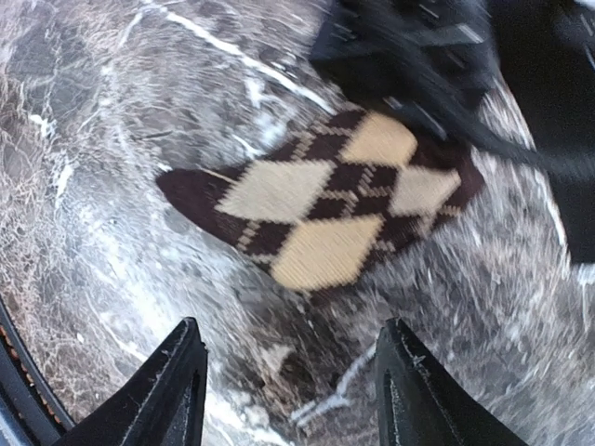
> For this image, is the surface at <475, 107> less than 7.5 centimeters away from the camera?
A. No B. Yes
A
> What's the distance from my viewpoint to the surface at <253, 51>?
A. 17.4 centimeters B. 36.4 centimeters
A
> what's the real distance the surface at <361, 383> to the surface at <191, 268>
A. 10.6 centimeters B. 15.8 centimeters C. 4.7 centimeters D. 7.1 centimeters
A
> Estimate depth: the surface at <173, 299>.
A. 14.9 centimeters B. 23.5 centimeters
A
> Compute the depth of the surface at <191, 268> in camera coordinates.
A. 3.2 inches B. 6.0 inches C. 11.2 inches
B
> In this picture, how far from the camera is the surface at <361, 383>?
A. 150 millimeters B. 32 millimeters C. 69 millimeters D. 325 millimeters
A
